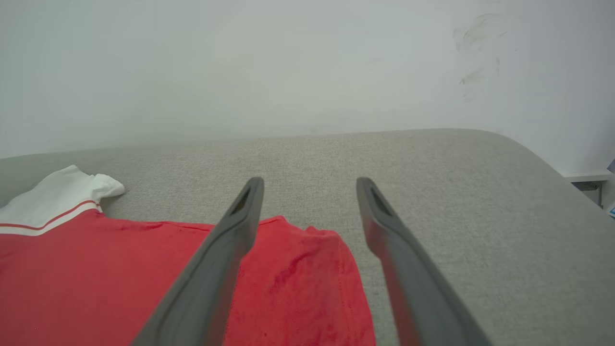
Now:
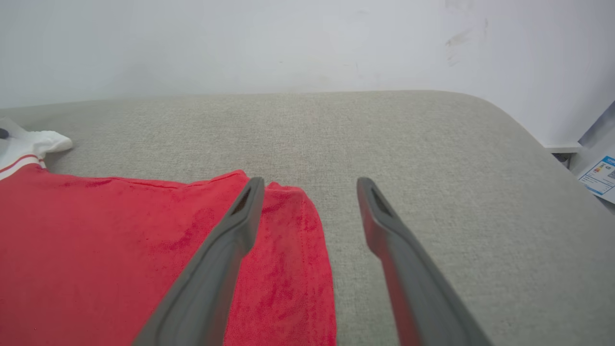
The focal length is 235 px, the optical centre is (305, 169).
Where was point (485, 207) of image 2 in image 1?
[515, 248]
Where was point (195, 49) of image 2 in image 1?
[226, 97]
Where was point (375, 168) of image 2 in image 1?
[403, 210]
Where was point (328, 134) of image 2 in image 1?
[355, 177]
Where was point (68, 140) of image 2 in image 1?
[121, 186]
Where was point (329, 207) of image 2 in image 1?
[363, 250]
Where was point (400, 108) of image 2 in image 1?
[422, 149]
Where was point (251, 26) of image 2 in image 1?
[277, 76]
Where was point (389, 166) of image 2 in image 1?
[417, 208]
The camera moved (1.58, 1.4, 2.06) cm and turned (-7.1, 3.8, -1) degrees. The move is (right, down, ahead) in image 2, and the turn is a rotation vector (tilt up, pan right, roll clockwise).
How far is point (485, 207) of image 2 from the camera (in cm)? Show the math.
Same point in image 1: (515, 248)
Lens distortion: too large to triangulate
Depth by eye: about 19.8 cm
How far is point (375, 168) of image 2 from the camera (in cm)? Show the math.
Same point in image 1: (403, 210)
Lens distortion: small
With the camera's turn undone = (403, 210) rotated by (7.1, -3.8, 1) degrees = (383, 181)
Shift in y = 181 - 168 = 13 px
Pixels from centre = 181 - 169 = 12 px
Depth = (focal length * move down - pixels from centre * move ahead) / shift = (235 * 1.4 - 12 * 2.06) / 13 = (329 - 24.72) / 13 = 304.28 / 13 = 23.4 cm
